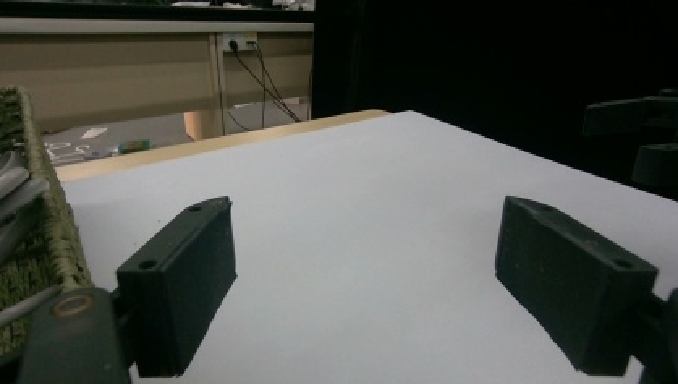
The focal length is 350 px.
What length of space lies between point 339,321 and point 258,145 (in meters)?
0.332

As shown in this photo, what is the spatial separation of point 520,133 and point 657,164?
0.857 meters

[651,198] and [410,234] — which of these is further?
[651,198]

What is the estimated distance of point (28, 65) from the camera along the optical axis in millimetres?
1178

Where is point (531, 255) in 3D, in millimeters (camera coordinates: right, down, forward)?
(48, 16, 87)

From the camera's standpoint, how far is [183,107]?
62.52 inches

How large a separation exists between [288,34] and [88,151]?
122.7 centimetres

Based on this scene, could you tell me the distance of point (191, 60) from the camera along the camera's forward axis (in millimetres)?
1513

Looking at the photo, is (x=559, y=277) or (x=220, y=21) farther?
(x=220, y=21)

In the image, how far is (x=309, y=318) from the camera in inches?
10.14

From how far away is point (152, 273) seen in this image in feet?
0.217

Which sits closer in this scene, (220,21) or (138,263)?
(138,263)

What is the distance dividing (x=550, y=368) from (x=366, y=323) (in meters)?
0.127

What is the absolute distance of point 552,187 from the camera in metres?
0.469

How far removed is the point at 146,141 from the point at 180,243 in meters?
2.033

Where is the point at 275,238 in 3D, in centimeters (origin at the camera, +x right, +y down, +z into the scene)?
(-6.0, 4.5, 33.4)

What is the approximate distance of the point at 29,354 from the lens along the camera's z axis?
49 millimetres

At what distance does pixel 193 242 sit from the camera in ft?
0.257

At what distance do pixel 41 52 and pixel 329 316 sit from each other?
4.843 ft

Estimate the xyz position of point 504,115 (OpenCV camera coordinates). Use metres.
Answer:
(0.476, -0.220, 1.012)

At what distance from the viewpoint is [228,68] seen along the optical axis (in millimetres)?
1621

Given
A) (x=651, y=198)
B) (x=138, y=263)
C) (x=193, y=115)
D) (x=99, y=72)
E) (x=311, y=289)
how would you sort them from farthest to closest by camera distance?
(x=193, y=115) → (x=99, y=72) → (x=651, y=198) → (x=311, y=289) → (x=138, y=263)

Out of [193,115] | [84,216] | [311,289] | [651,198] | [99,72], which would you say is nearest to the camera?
[311,289]
